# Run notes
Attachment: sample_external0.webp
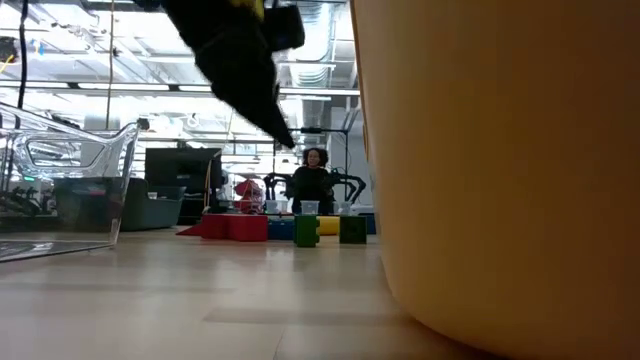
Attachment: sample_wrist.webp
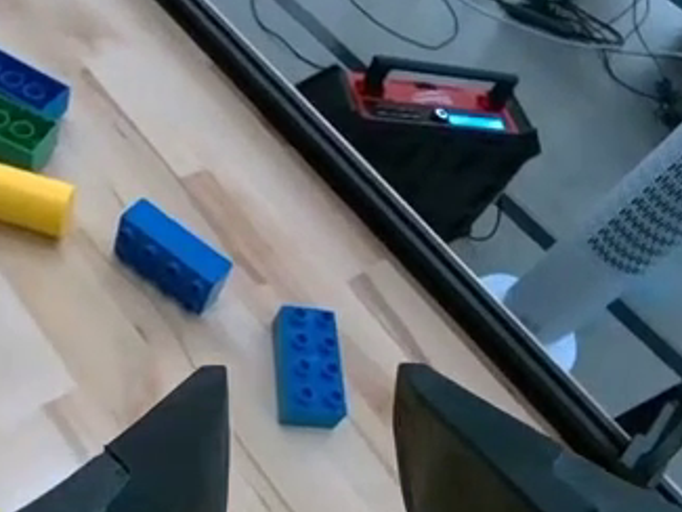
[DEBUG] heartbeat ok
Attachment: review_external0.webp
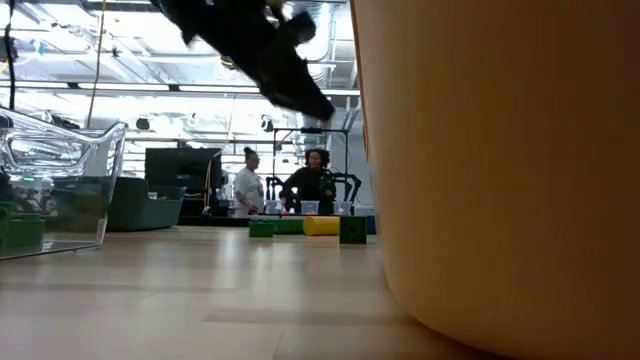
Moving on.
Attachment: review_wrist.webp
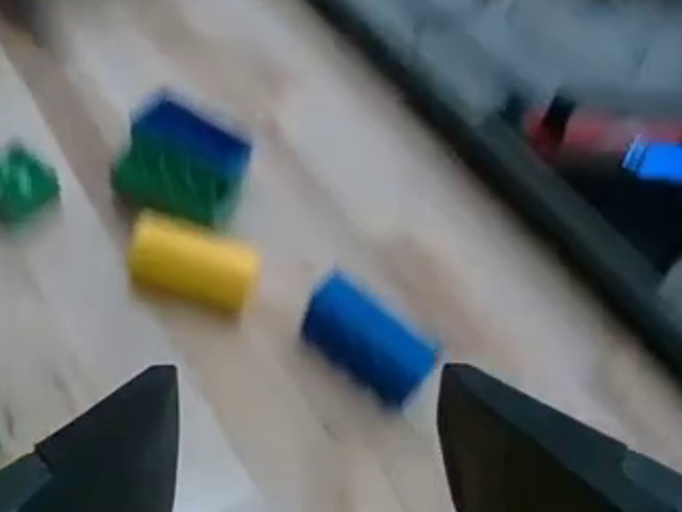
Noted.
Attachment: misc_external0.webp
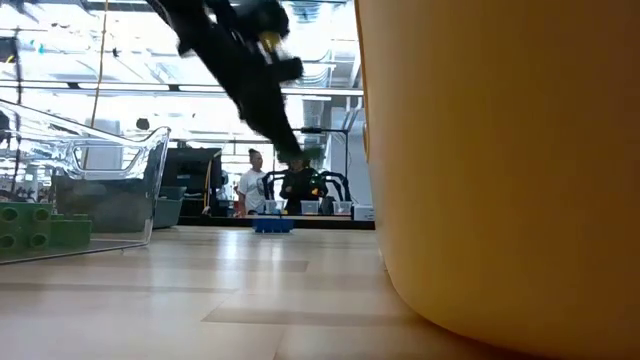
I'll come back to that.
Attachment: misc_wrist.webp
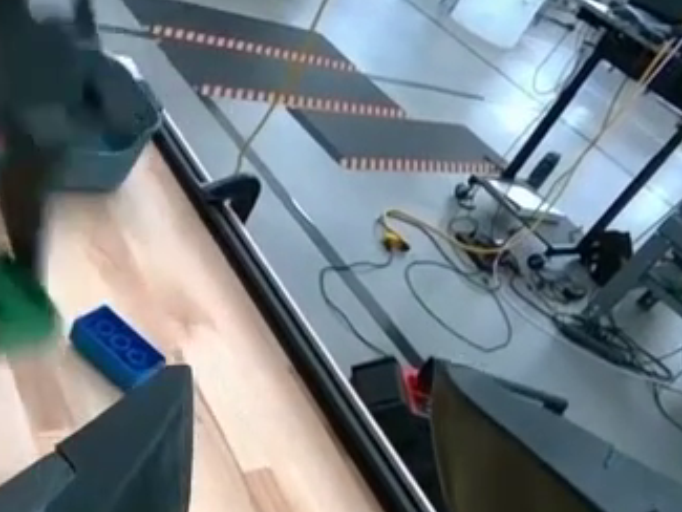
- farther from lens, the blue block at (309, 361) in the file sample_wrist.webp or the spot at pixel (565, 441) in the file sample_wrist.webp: the spot at pixel (565, 441) in the file sample_wrist.webp
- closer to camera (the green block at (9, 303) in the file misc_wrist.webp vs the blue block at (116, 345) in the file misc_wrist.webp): the green block
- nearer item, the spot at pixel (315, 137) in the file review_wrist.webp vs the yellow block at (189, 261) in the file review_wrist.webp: the yellow block at (189, 261) in the file review_wrist.webp
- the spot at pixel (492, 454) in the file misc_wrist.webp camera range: 8.4 centimeters
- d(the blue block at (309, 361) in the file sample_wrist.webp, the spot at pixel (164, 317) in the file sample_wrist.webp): 8.4 centimeters
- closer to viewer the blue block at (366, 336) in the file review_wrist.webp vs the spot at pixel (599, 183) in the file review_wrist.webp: the blue block at (366, 336) in the file review_wrist.webp
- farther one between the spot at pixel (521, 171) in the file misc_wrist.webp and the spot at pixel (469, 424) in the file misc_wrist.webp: the spot at pixel (521, 171) in the file misc_wrist.webp
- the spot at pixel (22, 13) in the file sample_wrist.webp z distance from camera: 47.0 centimeters
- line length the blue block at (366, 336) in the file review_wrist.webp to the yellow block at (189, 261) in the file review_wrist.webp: 9.1 centimeters
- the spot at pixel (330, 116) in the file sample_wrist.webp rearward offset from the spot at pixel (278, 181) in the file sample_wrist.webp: 89.1 centimeters
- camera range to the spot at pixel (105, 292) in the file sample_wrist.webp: 36.2 centimeters
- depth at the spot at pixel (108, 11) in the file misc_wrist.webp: 354.3 centimeters
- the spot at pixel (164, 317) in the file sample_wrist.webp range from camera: 36.9 centimeters
